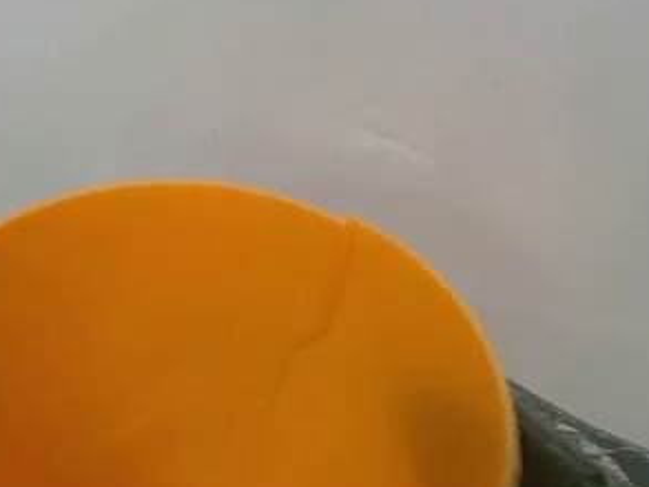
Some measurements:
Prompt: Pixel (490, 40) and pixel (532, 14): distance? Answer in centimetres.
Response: Around 1.0 centimetres.

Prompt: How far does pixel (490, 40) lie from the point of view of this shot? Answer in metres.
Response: Around 0.171 metres.

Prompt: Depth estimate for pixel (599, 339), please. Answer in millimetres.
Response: Around 198 millimetres.

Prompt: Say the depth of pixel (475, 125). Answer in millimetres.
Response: Around 183 millimetres.

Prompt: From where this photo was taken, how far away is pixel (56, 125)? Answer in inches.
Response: Around 10.1 inches.

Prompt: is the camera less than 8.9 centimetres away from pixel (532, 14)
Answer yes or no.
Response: No.

